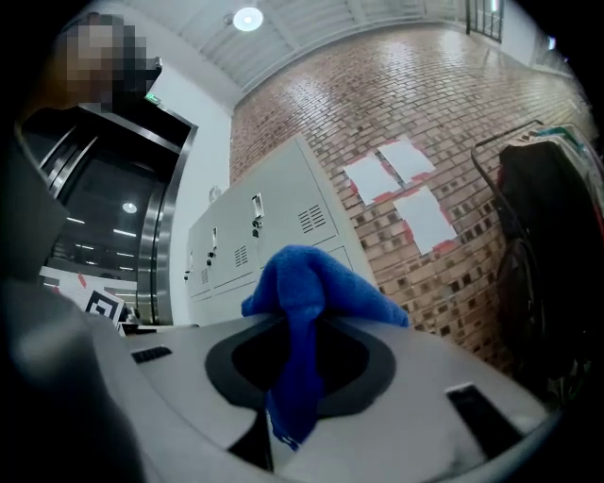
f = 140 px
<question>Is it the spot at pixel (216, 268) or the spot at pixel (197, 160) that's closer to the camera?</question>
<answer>The spot at pixel (216, 268).</answer>
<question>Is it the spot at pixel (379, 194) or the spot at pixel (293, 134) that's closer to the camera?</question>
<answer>The spot at pixel (379, 194).</answer>
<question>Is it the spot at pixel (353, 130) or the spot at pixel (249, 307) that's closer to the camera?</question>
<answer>The spot at pixel (249, 307).</answer>
